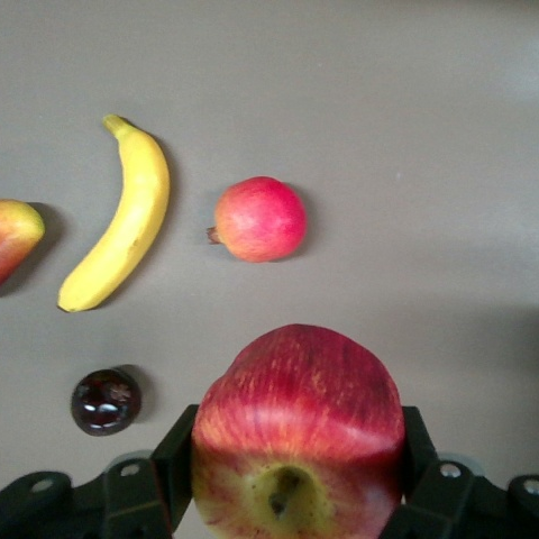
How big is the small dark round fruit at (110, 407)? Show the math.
Actual size ≈ 5.9 cm
Edge pixels: (82, 379), (128, 425)
Size in pixels = √((128 - 82)² + (425 - 379)²) = 65 px
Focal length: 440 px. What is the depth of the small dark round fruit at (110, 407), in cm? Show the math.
Depth = focal length × actual size / size in pixels = 440 × 5.9 / 65 = 39.9 cm
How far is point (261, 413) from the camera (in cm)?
11.8
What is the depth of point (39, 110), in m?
0.420
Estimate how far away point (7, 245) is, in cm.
38.7
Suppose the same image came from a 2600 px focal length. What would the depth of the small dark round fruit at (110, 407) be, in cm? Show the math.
Depth = focal length × actual size / size in pixels = 2600 × 5.9 / 65 = 236.0 cm
